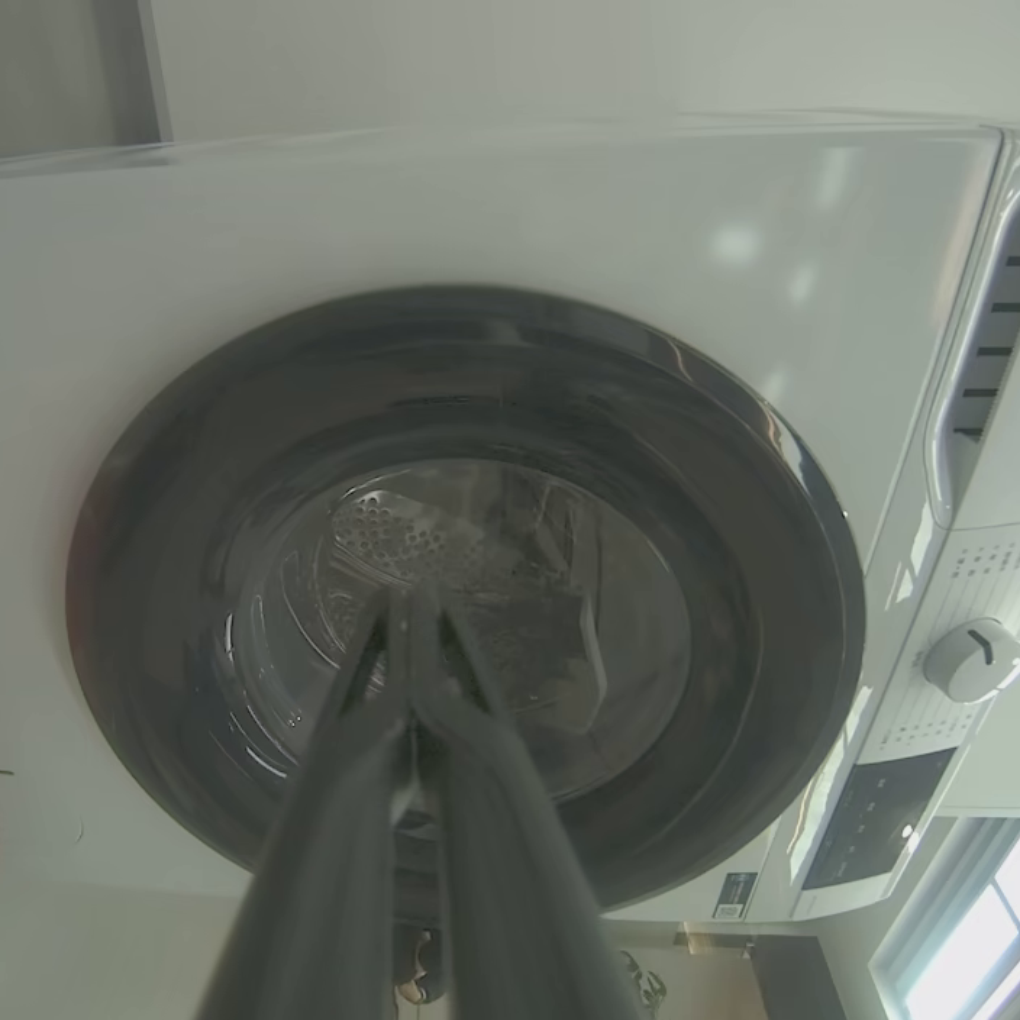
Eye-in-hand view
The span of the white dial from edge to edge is 55 millimeters.
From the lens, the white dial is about 440 millimeters away.
